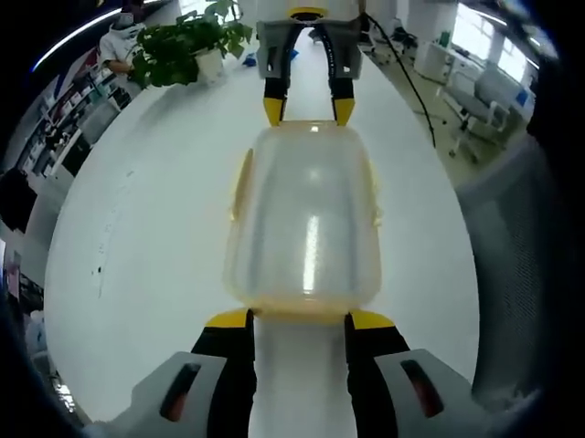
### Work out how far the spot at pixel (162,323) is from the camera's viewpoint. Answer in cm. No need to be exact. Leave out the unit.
17

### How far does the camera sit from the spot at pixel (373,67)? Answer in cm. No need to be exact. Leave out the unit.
45

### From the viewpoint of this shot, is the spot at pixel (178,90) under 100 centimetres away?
yep

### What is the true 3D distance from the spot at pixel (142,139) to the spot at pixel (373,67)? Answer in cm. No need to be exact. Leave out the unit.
73

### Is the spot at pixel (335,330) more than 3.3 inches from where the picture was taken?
yep

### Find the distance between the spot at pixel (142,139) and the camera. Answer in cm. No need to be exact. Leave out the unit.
36

